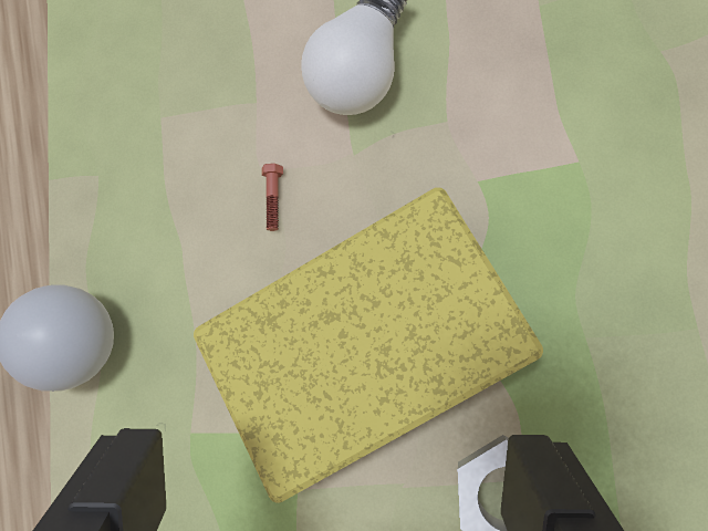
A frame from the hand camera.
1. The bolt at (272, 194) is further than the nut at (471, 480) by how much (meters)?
The gap is 0.041 metres.
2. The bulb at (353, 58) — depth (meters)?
0.213 metres or so.
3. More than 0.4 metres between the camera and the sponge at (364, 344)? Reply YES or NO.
NO
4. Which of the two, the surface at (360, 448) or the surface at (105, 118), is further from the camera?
The surface at (105, 118) is deeper.
